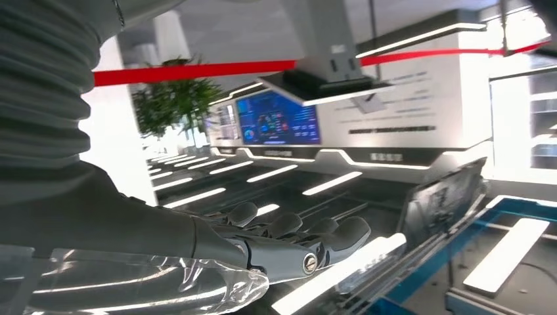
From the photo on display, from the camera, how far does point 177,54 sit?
2.590 metres

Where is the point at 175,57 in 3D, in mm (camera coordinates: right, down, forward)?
(-908, -890, 2588)

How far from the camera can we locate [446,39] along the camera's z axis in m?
4.535

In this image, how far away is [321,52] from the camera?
105.7 cm

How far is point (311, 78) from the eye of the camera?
112.4 centimetres

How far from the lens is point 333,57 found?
1082mm

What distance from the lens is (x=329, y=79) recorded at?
1.064 m

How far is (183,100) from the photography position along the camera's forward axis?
274.3 cm

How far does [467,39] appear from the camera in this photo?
14.719 ft

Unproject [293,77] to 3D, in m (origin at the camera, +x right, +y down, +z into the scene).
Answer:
(0.061, -0.326, 1.184)

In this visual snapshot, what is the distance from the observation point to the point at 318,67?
107.8 cm

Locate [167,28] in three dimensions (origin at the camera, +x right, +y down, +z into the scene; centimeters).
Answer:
(-97.1, -113.9, 256.5)
